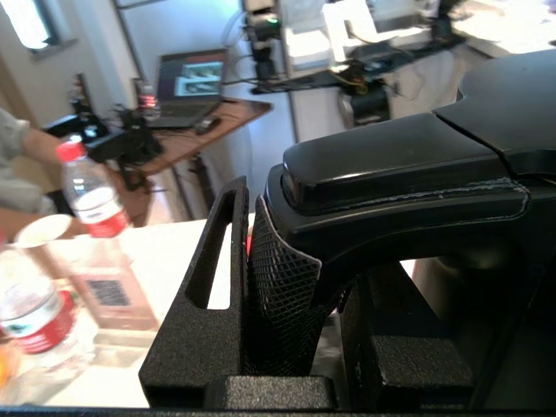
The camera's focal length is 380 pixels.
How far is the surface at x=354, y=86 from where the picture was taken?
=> Approx. 136.0 cm
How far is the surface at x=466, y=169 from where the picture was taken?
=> Approx. 7.1 cm
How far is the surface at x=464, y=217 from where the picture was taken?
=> Approx. 7.1 cm
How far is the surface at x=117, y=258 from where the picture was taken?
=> Approx. 39.8 cm
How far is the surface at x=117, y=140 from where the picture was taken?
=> Approx. 102.8 cm
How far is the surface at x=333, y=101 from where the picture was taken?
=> Approx. 171.6 cm
